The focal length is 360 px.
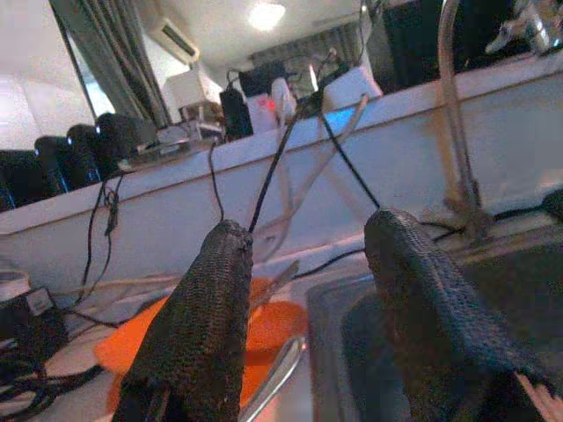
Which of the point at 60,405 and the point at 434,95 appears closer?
the point at 60,405

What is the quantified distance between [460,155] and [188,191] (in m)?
0.39

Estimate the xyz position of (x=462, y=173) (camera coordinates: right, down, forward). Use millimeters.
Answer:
(244, -55, 474)

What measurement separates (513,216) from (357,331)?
1.013 feet

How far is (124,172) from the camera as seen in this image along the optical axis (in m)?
0.53

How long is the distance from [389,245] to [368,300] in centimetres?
38.0

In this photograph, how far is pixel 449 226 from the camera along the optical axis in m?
0.51

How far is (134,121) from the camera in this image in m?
0.64

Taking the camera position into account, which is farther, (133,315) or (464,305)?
(133,315)

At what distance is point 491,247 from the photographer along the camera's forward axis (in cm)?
46.3

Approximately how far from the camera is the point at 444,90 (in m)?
0.46

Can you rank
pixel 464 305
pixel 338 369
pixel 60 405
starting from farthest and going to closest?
pixel 60 405, pixel 338 369, pixel 464 305

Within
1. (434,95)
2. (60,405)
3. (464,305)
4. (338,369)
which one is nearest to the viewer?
(464,305)

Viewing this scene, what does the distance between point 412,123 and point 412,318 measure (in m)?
0.49

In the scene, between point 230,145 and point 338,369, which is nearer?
point 338,369

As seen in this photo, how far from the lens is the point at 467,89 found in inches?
18.76

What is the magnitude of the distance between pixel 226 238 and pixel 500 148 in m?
0.55

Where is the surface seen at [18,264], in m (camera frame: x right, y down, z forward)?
(-0.442, 0.083, 0.585)

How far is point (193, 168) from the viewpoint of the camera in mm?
516

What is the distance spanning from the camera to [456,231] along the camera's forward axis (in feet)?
1.67

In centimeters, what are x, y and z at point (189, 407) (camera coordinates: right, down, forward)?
(-1.5, 3.1, 5.6)

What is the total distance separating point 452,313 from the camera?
0.200ft

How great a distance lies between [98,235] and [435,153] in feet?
1.76
